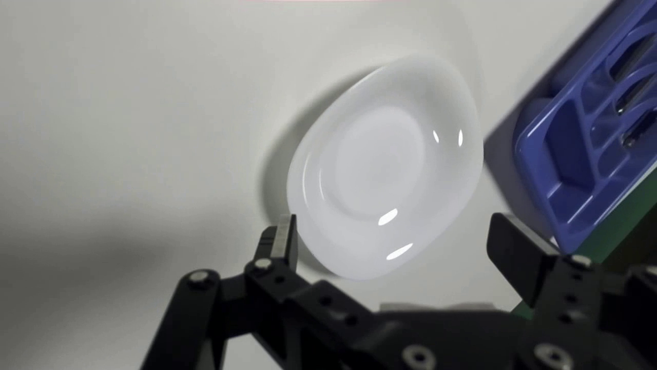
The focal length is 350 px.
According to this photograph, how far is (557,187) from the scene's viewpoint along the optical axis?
0.521 metres

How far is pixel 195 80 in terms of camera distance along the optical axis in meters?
0.264

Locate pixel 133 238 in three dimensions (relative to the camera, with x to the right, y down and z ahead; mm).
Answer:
(-157, 44, 290)

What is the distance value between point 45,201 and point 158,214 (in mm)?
75

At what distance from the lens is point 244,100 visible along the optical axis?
285 millimetres

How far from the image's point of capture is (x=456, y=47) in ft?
1.158

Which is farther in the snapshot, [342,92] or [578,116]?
[578,116]

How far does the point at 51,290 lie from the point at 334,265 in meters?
0.242

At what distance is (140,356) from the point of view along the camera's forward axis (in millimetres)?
337

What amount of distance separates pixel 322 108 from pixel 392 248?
0.183 metres

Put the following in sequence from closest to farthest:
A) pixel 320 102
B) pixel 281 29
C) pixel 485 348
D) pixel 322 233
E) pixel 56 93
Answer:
pixel 485 348, pixel 56 93, pixel 281 29, pixel 320 102, pixel 322 233

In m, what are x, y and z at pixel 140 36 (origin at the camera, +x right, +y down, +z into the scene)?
(-0.125, -0.101, 0.240)

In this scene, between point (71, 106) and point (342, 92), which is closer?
point (71, 106)

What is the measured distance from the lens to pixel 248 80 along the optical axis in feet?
0.919

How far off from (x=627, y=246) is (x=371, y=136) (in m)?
0.800

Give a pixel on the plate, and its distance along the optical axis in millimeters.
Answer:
(380, 159), 367 millimeters

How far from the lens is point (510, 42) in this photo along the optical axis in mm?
381

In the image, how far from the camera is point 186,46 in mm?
253
